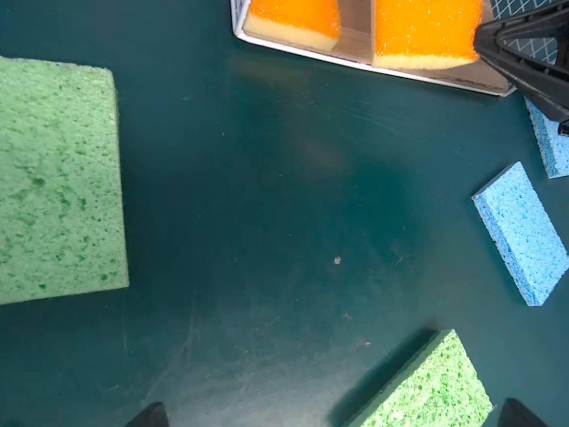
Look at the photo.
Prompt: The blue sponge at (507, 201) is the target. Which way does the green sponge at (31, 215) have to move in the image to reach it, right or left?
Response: Right.

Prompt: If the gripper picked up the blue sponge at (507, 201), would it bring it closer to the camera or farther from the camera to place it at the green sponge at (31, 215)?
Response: Closer.

